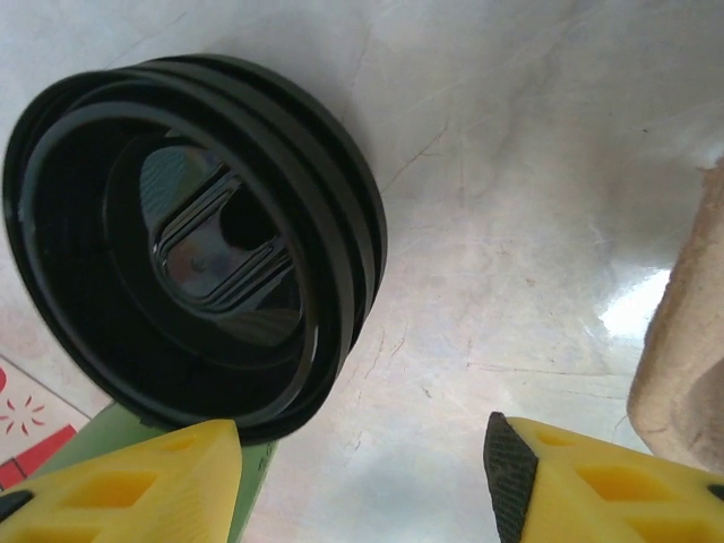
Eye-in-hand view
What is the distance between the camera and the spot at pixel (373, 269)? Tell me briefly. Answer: 4.3 inches from the camera.
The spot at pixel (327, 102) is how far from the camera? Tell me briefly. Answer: Looks like 4.5 inches.
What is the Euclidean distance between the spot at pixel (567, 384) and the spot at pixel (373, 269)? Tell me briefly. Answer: My estimate is 3.2 inches.
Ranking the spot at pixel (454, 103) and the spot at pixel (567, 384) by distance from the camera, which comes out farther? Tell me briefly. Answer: The spot at pixel (567, 384) is further away.
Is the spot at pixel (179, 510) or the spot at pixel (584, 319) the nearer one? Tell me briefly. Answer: Looks like the spot at pixel (179, 510).
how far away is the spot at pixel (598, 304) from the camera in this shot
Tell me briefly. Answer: Approximately 4.8 inches.
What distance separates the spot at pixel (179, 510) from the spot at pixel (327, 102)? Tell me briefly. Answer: About 3.7 inches, straight-line.
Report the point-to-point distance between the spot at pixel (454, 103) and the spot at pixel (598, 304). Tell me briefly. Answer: It's about 2.7 inches.
